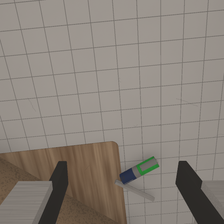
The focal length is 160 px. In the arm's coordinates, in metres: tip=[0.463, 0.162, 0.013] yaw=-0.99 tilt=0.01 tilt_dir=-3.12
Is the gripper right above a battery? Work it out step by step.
Battery: at (139, 170)
Spot straight below the gripper: (115, 119)
Offset right in the picture ≈ 0.030 m
Offset up in the picture ≈ -0.060 m
Picture right, in the arm's axes = (cos(yaw), sin(yaw)) = (cos(-0.99), sin(-0.99)) = (0.549, -0.836)
Picture up, in the arm's axes = (-sin(yaw), cos(yaw)) = (0.836, 0.549)
Move = offset right × picture right + offset up × picture up = 0.030 × (0.549, -0.836) + (-0.060) × (0.836, 0.549) = (-0.034, -0.058) m
Goal = tip + move = (0.463, 0.162) + (-0.034, -0.058) = (0.429, 0.104) m
Length of the move = √((-0.034)² + (-0.058)²) = 0.067 m
Lined up (within 0.02 m)? 0.067 ≥ 0.02, so no
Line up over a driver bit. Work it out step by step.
Driver bit: at (134, 190)
Spot straight below the gripper: (115, 119)
Offset right in the picture ≈ 0.027 m
Offset up in the picture ≈ -0.097 m
Picture right, in the arm's axes = (cos(yaw), sin(yaw)) = (cos(-0.99), sin(-0.99)) = (0.549, -0.836)
Picture up, in the arm's axes = (-sin(yaw), cos(yaw)) = (0.836, 0.549)
Move = offset right × picture right + offset up × picture up = 0.027 × (0.549, -0.836) + (-0.097) × (0.836, 0.549) = (-0.066, -0.076) m
Goal = tip + move = (0.463, 0.162) + (-0.066, -0.076) = (0.397, 0.086) m
Length of the move = √((-0.066)² + (-0.076)²) = 0.101 m
Lined up to begin with (within 0.02 m)? 0.101 ≥ 0.02, so no
